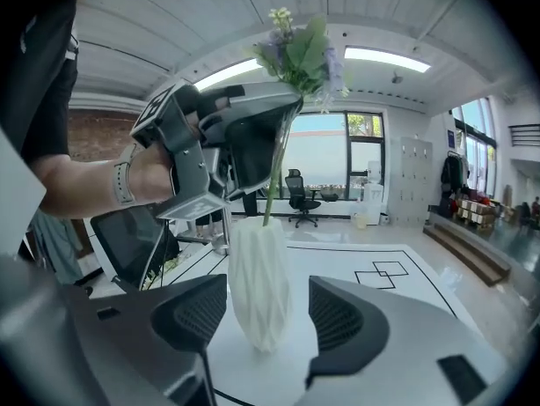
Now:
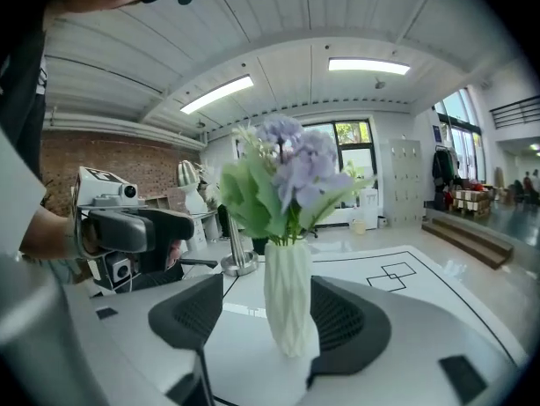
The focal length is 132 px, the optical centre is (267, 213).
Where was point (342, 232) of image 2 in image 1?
[343, 224]
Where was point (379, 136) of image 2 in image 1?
[391, 132]
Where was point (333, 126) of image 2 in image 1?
[345, 116]
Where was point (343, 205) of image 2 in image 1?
[346, 197]
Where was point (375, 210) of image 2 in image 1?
[379, 207]
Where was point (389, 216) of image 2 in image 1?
[391, 214]
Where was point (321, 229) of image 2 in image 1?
[322, 219]
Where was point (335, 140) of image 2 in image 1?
[346, 131]
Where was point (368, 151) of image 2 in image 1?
[378, 145]
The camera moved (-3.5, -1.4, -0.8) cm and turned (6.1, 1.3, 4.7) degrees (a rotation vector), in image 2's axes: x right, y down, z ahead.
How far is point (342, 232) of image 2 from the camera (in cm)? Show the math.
In image 1: (343, 224)
Lens distortion: too large to triangulate
Depth by eye: about 254.4 cm
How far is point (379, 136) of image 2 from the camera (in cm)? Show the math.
In image 1: (391, 132)
Lens distortion: too large to triangulate
Depth by eye: about 222.6 cm
